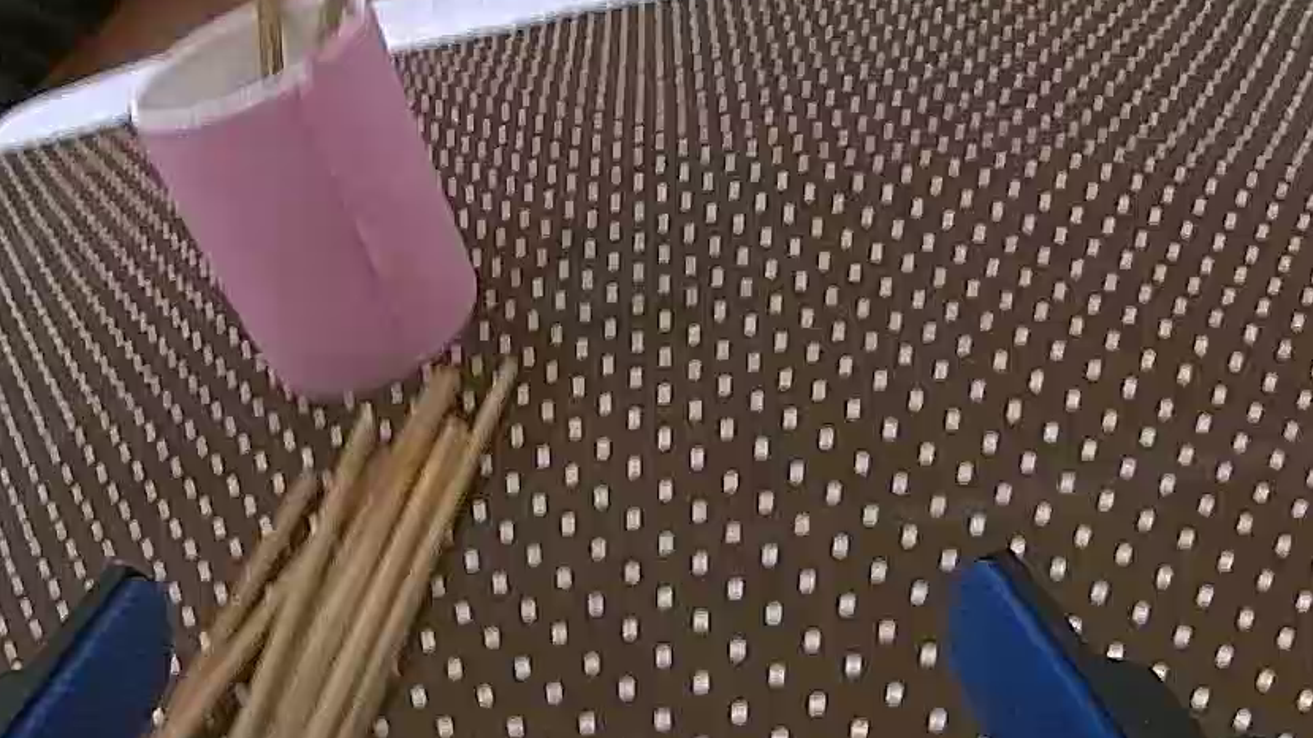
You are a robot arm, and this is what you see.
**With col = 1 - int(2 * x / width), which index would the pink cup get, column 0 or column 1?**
column 1

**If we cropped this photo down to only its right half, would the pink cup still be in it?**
no

